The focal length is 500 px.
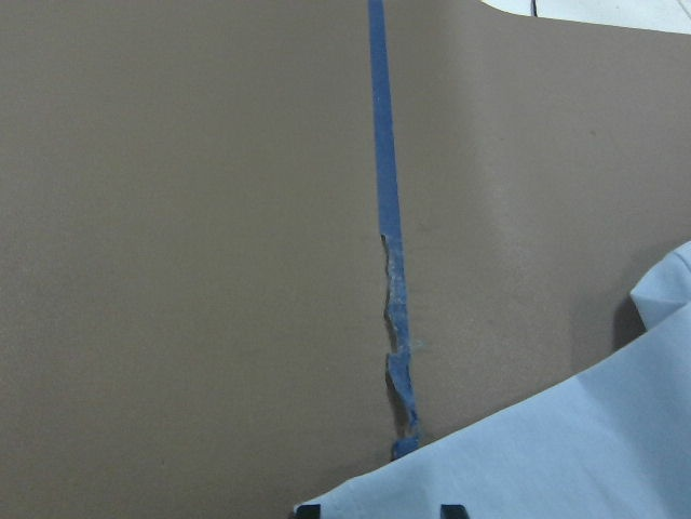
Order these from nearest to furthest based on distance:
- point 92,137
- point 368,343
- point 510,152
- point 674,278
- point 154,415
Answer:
point 154,415, point 368,343, point 674,278, point 92,137, point 510,152

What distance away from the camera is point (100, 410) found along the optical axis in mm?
173

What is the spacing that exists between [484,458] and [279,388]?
7.7 centimetres

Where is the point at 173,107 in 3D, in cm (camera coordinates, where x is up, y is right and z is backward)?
(8.0, -9.0, -26.0)

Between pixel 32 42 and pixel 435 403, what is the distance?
285mm

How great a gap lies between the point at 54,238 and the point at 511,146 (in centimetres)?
22.6

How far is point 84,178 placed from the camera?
228 mm

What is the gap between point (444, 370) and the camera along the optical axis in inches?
7.68

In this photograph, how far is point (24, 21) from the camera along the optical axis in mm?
287

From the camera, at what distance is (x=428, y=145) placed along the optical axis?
265mm

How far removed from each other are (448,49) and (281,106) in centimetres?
12.0

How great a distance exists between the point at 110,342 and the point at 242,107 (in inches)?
5.54

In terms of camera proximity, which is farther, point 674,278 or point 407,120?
point 407,120

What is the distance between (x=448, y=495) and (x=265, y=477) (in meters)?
0.06

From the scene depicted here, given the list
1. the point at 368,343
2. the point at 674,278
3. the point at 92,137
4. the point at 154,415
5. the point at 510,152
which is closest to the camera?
the point at 154,415

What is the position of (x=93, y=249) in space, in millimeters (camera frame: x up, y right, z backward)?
(5, -105, -208)

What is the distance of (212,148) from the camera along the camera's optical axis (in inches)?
9.73

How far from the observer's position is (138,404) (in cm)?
17.5

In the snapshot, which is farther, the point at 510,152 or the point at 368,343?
the point at 510,152

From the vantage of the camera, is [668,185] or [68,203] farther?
[668,185]

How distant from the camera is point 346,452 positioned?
0.570 feet

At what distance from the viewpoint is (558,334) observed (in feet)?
0.69

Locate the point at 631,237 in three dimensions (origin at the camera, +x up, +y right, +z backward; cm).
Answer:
(1.2, 13.9, -24.5)
